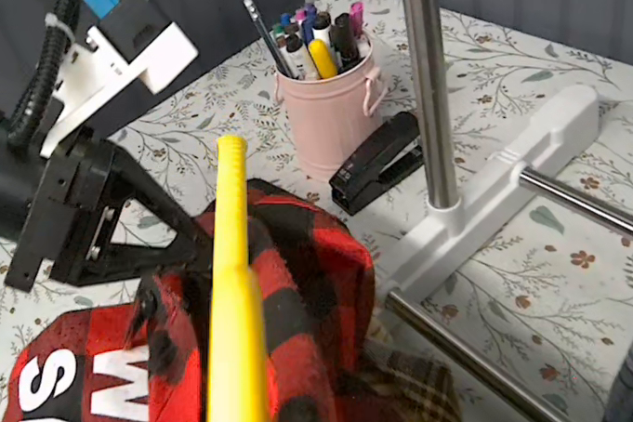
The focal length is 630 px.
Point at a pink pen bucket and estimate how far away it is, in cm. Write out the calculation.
Pixel: (333, 108)
Edges: (291, 131), (379, 105)
Apparent size = sqrt((379 - 291)**2 + (131 - 105)**2) = 92 px
True size ~ 8.6 cm
Depth = focal length * true size / apparent size = 630 * 8.6 / 92 = 58.9 cm
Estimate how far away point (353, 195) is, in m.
0.571
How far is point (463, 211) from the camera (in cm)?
49.2
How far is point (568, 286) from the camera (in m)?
0.468
